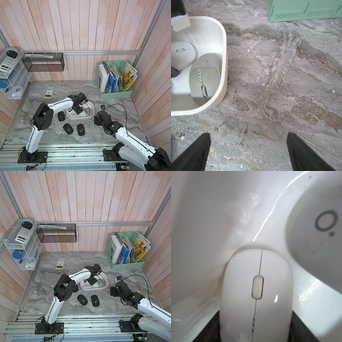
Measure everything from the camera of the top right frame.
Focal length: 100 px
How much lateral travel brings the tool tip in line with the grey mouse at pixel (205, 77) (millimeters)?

About 81 mm to the left.

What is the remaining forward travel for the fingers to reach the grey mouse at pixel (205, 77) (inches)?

The grey mouse at pixel (205, 77): 3.8 in.

